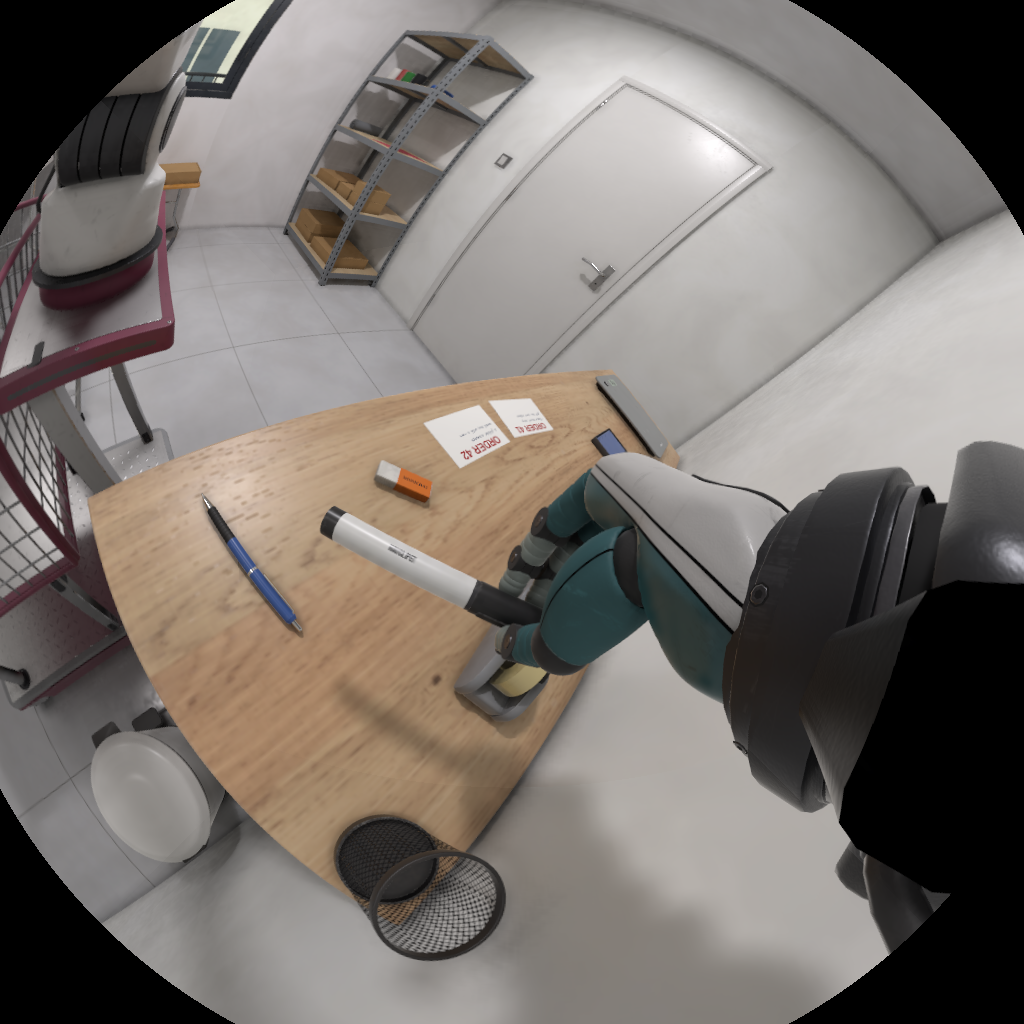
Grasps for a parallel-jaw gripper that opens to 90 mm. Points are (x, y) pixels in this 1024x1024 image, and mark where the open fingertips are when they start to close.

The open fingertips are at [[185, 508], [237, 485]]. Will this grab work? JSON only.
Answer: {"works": false, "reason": "off_balance"}

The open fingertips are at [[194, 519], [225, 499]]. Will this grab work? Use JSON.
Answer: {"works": false, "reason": "off_balance"}

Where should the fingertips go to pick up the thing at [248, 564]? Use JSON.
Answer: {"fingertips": [[230, 575], [261, 552]]}

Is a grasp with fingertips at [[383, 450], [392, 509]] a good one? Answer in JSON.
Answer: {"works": true}

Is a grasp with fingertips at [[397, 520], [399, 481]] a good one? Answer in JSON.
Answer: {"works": false, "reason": "finger_hits_object"}

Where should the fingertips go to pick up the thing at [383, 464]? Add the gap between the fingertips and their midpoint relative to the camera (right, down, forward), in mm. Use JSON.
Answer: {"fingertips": [[368, 471], [433, 494]], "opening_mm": 76, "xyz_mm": [-116, -30, 354]}

